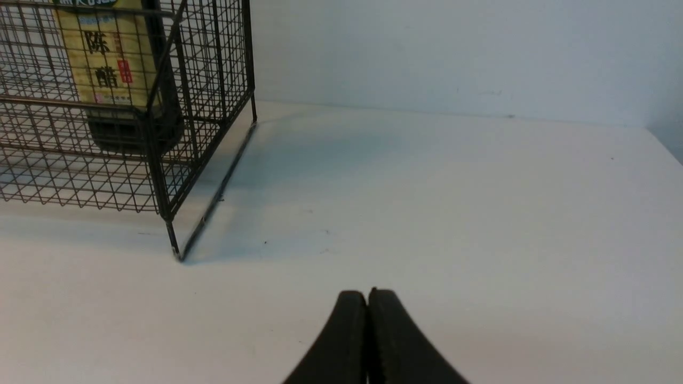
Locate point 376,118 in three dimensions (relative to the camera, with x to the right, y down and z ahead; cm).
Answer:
(2.9, -9.9, 57.7)

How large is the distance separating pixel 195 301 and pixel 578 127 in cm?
47.4

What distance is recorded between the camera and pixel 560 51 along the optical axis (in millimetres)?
538

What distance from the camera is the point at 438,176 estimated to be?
47.8cm

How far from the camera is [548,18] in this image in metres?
0.518

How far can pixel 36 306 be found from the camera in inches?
12.81

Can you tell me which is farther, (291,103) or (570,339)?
(291,103)

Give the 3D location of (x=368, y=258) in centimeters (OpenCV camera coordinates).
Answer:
(1.3, 4.5, 37.7)

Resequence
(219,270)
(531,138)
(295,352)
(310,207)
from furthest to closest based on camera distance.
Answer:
(531,138), (310,207), (219,270), (295,352)

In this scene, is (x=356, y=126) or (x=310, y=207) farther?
(x=356, y=126)

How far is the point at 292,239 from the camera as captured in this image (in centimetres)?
39.3

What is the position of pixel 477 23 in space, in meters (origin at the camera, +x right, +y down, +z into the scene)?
(0.136, -0.192, 0.525)

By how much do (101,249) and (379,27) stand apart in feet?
1.171

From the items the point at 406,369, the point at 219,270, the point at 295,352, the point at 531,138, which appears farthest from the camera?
the point at 531,138

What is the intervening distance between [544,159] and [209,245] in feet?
1.146

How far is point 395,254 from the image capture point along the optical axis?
0.383 m

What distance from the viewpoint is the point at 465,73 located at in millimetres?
561

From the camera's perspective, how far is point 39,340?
0.999ft

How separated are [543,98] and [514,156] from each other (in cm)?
10.7

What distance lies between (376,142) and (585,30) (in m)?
0.254

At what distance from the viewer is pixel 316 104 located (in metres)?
0.597

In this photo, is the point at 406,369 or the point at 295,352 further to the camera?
the point at 295,352

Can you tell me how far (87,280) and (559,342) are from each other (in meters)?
0.327
